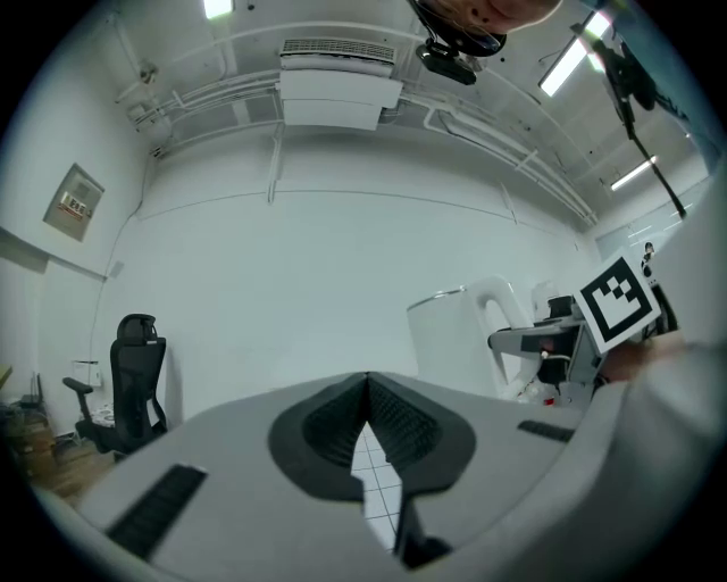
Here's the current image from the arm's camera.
30 in: is point (487, 249) farther than that from the camera?
(A) Yes
(B) No
Answer: A
camera to point (333, 167) longer than camera to point (395, 330)?
(A) No
(B) Yes
Answer: B
Does the camera see point (404, 156) from a shorter distance than point (419, 274)?
(A) No
(B) Yes
Answer: A
Tell me how far into the scene point (267, 366) sits, measured from the camera.
(A) 16.7 in
(B) 64.0 in
(C) 32.7 in
Answer: C
